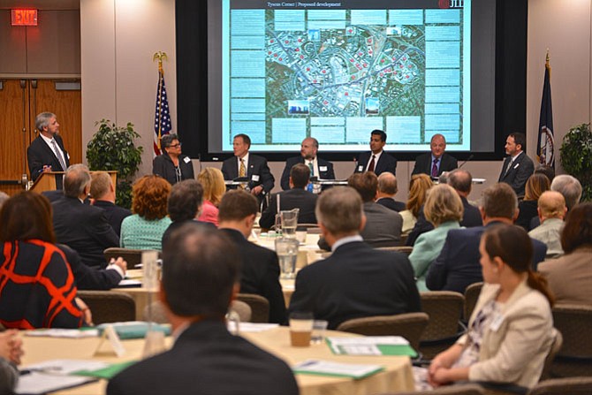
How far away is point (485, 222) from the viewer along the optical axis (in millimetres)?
7808

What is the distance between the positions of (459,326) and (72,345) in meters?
3.20

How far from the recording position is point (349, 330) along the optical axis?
5.42 metres

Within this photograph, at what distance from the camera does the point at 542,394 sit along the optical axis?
3938mm

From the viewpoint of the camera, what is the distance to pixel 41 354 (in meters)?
4.82

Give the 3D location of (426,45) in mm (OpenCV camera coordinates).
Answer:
(1902, -2218, 19471)

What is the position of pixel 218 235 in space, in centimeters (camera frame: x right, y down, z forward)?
(-18, 9, 309)

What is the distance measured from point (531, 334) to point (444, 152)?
14.2 metres

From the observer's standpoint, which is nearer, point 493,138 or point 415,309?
point 415,309

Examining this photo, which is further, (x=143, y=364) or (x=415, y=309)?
(x=415, y=309)

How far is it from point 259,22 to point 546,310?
14953 mm

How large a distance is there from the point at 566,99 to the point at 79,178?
12267 mm

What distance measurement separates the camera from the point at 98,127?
20084 millimetres

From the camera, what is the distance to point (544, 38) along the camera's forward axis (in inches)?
790

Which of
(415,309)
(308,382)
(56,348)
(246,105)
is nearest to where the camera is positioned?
(308,382)

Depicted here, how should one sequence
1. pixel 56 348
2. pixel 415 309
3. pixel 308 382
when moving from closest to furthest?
pixel 308 382 < pixel 56 348 < pixel 415 309

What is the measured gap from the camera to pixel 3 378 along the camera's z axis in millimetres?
3822

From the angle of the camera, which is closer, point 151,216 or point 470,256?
point 470,256

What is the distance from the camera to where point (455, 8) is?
19.4 metres

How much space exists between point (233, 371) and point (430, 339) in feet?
14.3

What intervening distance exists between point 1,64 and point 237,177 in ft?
19.3

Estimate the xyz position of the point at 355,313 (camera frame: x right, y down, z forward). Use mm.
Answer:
(256, 497, 5724)

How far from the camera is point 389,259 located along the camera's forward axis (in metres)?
5.80
